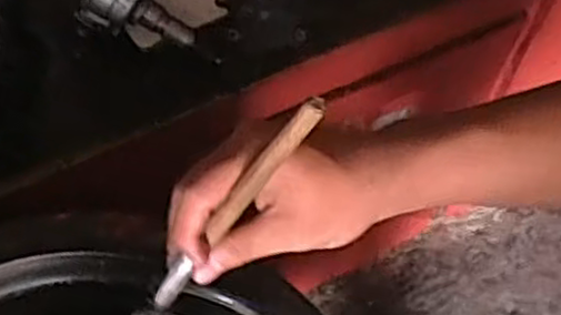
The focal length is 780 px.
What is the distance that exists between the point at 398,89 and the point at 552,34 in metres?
0.273

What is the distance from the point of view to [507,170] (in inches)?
16.76

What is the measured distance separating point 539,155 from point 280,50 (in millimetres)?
505

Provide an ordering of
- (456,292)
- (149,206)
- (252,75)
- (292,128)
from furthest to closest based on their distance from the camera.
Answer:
(456,292) > (252,75) > (149,206) > (292,128)

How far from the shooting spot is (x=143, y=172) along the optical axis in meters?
0.804

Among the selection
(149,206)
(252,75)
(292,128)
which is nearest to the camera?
(292,128)

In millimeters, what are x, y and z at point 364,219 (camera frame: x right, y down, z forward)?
(44, 33, 422)

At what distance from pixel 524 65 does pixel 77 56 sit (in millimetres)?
659

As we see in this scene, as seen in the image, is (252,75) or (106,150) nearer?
(106,150)

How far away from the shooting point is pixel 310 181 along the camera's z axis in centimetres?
39.9

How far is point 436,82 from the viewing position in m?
1.065

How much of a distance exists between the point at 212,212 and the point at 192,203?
12 millimetres

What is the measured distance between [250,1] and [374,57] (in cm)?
17.5

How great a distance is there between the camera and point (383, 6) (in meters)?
0.940

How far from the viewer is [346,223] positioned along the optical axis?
418 mm

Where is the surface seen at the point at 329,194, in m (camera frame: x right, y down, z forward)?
(0.024, 0.019, 0.406)

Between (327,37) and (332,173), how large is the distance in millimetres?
517

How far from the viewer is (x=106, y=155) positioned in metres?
0.796

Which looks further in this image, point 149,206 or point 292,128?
point 149,206

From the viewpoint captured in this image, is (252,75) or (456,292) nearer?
(252,75)

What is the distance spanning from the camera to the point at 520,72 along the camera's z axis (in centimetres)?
119.3

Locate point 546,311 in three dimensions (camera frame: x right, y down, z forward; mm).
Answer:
(472, 279, 1455)

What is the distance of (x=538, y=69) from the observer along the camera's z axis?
1.208 metres
